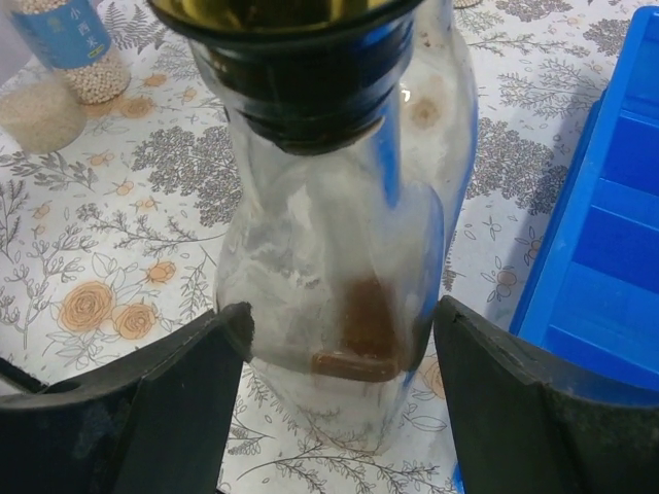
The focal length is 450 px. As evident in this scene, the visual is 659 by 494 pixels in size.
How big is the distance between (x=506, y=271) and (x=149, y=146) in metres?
0.313

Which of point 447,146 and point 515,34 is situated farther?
point 515,34

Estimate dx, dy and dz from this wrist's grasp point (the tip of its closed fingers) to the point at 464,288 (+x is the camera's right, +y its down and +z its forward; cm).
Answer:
(8.9, 0.8, 15.1)

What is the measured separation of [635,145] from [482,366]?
281 millimetres

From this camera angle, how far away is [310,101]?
71mm

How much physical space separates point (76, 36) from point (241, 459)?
36.3cm

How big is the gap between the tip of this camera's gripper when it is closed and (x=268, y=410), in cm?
15.2

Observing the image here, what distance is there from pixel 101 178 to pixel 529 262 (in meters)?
0.348

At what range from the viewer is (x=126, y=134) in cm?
40.7

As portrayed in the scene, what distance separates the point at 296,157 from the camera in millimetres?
90

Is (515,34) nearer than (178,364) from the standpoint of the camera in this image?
No

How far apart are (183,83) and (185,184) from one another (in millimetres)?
128

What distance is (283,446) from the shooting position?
0.853 ft

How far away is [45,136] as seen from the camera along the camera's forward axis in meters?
0.390

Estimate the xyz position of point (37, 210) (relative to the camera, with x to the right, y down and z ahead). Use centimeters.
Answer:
(-23.9, -3.0, 37.0)

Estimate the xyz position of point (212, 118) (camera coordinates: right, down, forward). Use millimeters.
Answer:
(-106, -116, 408)

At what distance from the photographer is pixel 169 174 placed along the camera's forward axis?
378mm

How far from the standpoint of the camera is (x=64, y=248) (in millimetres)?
348

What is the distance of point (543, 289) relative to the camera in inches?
8.09

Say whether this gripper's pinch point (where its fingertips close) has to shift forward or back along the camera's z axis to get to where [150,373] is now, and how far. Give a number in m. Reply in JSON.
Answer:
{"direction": "back", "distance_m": 0.065}

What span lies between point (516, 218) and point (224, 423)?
0.898 ft

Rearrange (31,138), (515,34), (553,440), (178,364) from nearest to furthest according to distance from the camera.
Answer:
(553,440) → (178,364) → (31,138) → (515,34)

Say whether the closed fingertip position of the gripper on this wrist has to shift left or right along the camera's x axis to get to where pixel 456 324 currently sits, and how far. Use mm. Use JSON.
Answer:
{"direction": "right", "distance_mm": 30}

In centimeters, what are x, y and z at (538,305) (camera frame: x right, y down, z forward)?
(9.7, 2.7, 20.2)

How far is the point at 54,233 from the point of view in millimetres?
357

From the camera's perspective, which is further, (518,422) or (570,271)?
(570,271)

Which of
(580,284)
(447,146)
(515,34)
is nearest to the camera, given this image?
(447,146)
